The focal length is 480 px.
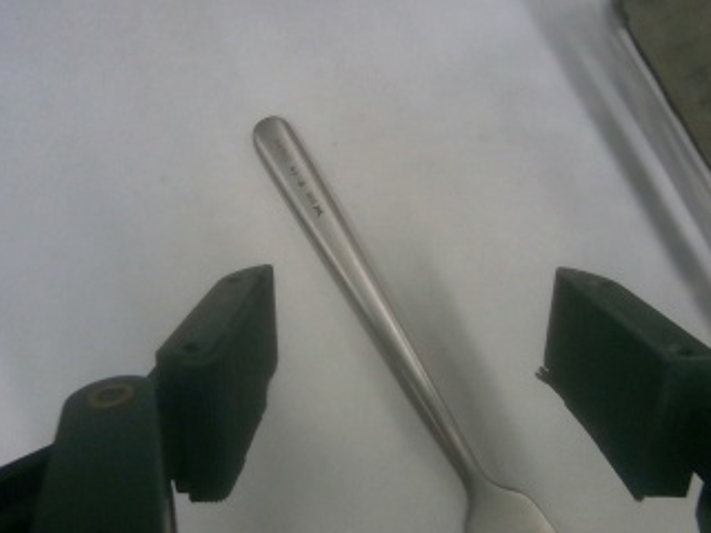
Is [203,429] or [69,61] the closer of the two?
[203,429]

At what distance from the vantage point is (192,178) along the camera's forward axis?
15.8 centimetres

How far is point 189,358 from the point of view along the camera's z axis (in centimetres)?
6.9

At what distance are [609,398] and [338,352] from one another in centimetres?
8.3

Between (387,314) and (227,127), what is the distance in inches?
3.18

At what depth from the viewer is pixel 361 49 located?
6.42 inches

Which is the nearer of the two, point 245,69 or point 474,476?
point 474,476

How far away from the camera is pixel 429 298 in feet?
0.487

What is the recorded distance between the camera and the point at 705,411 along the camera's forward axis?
0.219ft

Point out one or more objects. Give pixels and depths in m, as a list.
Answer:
- metal fork (365, 292): 0.150 m

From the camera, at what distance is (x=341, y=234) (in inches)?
6.00

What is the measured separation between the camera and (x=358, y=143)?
158mm

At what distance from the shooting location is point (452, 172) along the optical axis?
15.5 cm

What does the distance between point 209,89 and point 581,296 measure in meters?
0.134

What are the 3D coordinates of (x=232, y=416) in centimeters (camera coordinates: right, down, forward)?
(-1.9, 2.3, 7.6)

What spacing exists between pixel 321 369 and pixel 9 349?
0.097 meters

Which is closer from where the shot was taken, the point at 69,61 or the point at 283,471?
the point at 283,471

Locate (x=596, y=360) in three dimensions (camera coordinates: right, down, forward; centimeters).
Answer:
(4.3, 1.7, 8.4)
